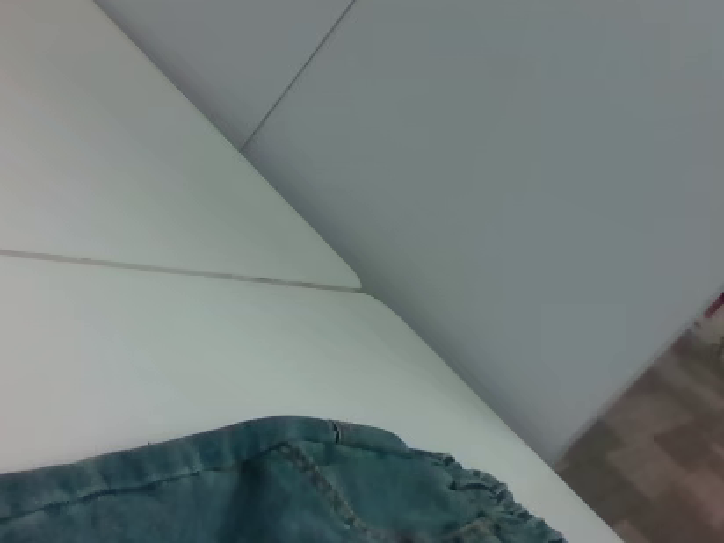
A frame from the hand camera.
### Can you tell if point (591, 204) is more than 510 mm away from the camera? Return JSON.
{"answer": true}

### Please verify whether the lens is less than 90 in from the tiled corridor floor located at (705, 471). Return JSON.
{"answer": false}

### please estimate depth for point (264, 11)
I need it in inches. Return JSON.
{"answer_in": 38.5}

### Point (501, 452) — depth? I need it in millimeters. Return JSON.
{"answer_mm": 776}

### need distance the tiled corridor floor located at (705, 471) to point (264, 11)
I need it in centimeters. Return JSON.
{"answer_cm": 404.9}

